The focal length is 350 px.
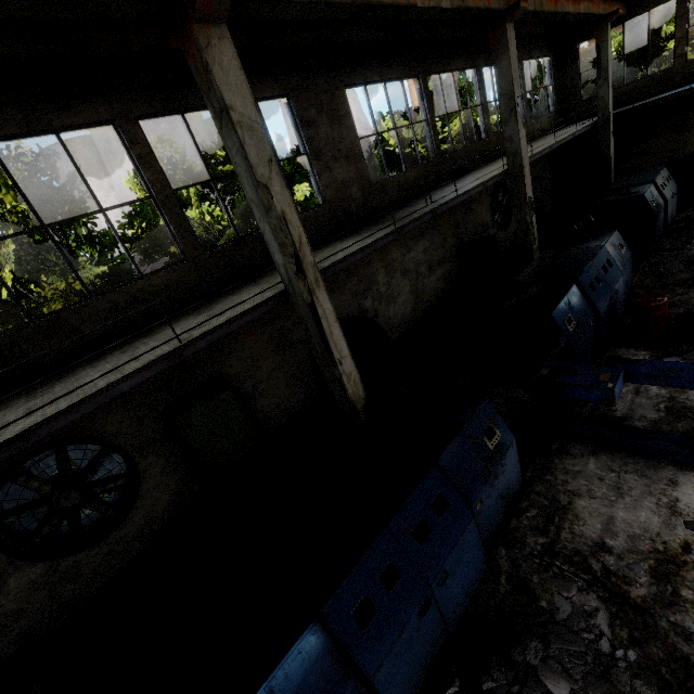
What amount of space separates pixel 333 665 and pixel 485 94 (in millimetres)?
18259

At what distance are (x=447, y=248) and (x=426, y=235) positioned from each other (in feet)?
4.58

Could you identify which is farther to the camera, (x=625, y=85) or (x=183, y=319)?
(x=625, y=85)

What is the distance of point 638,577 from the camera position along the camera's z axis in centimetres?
421

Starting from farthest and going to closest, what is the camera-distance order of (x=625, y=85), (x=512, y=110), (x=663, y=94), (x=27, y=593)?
(x=625, y=85), (x=663, y=94), (x=512, y=110), (x=27, y=593)

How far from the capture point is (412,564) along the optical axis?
12.7 feet

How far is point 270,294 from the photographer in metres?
5.95

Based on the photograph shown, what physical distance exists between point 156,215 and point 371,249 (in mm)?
12538

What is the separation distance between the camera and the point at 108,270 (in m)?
12.6

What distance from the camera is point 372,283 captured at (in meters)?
10.9

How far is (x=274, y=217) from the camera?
17.2 feet

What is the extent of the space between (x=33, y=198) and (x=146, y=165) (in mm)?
6109

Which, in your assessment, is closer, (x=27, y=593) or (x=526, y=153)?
(x=27, y=593)

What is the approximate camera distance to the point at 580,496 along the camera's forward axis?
5293 millimetres

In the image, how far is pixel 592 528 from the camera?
15.9ft

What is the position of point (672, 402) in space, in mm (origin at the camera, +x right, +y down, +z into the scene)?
(5818, 997, 6195)

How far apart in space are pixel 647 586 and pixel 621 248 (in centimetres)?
848

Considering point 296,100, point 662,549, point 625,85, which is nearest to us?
point 662,549

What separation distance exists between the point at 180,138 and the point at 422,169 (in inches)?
2874

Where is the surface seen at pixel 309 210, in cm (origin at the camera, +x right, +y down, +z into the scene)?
(-99, -361, 920)

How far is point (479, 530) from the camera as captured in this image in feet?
15.9

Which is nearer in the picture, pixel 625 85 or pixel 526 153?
pixel 526 153

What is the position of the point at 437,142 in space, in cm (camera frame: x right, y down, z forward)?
(325, -733, 1245)
